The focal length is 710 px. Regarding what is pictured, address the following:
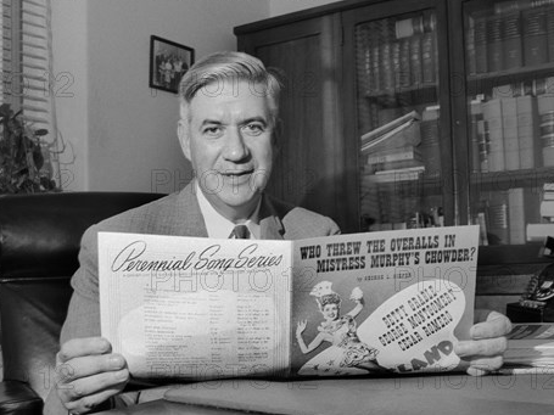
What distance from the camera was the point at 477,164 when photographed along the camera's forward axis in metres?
2.39

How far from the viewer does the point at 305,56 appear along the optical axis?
268cm

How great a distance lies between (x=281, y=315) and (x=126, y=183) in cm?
162

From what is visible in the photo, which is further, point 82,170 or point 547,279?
point 82,170

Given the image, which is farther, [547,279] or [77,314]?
[547,279]

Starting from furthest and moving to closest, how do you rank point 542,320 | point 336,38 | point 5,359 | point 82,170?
1. point 336,38
2. point 82,170
3. point 542,320
4. point 5,359

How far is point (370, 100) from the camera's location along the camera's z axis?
2603mm

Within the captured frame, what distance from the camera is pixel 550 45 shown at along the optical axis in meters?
2.29

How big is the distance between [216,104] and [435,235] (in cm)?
60

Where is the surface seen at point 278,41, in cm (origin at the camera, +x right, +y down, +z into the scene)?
(0, -64, 275)

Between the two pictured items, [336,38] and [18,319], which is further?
[336,38]

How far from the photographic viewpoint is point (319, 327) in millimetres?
851

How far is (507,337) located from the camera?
0.98m

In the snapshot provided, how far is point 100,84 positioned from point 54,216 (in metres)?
1.03

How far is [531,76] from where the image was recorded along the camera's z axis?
2.32 m

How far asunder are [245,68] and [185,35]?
4.71 feet

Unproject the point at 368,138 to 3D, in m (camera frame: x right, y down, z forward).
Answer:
(0.33, -0.25, 2.58)

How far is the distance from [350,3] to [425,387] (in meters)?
2.05

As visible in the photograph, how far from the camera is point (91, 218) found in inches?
53.8

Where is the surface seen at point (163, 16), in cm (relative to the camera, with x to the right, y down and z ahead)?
(-41, -69, 256)

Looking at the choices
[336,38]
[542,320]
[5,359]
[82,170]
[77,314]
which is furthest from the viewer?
[336,38]

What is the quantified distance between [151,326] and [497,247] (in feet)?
5.76

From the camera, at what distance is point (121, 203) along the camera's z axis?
1413 millimetres
